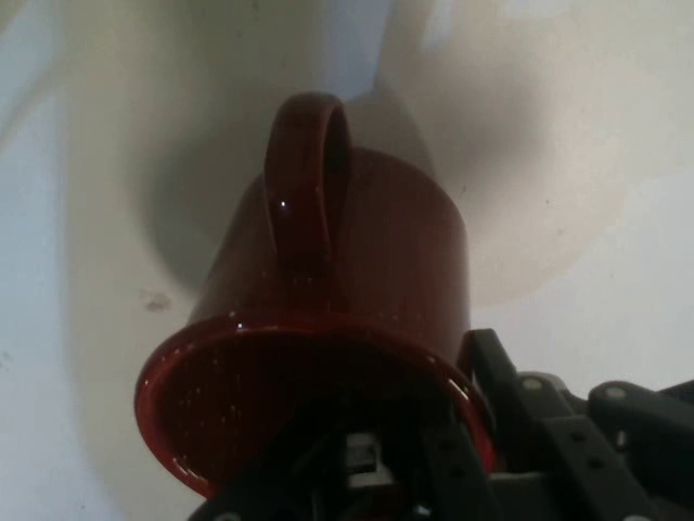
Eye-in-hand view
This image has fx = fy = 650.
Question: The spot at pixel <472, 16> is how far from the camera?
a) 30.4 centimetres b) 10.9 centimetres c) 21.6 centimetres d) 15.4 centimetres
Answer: c)

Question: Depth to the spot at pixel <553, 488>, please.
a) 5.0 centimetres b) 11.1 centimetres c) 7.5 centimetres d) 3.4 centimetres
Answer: b)

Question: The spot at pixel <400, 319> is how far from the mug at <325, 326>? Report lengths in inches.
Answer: 0.7 inches

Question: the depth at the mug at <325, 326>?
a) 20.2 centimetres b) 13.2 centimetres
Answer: b)

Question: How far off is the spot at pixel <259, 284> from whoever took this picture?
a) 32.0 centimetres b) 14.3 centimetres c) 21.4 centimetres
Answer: b)

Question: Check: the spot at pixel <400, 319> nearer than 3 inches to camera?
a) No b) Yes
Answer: a)

